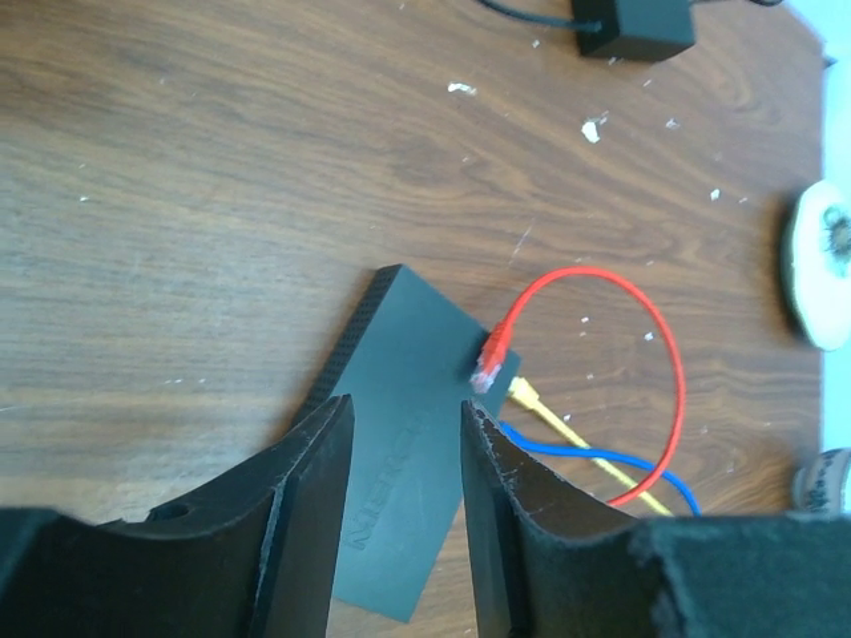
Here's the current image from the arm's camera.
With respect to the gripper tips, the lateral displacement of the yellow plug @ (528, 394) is 7 cm to the right.
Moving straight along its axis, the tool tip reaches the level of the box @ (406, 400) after 7 cm.
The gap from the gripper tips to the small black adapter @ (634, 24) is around 36 cm.
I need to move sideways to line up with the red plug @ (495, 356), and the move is 4 cm to the right.
